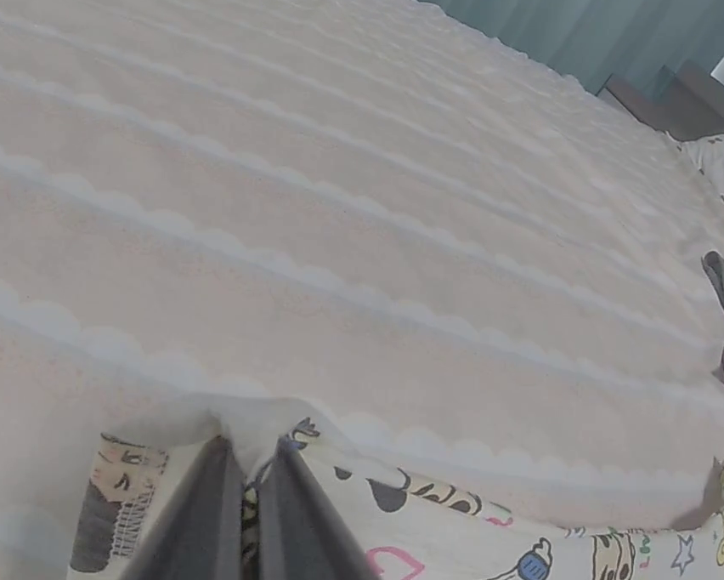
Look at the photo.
The depth of point x=271, y=13 is 455 mm.
Measured from the camera, point x=394, y=410 is 211 mm away.
As the crow flies, point x=596, y=486 to point x=431, y=383 is 123 mm.
The picture puts point x=41, y=368 at a depth of 139 mm.
Point x=596, y=486 sits 245 mm from the camera.
The distance from the camera to point x=476, y=273 is 308 mm.
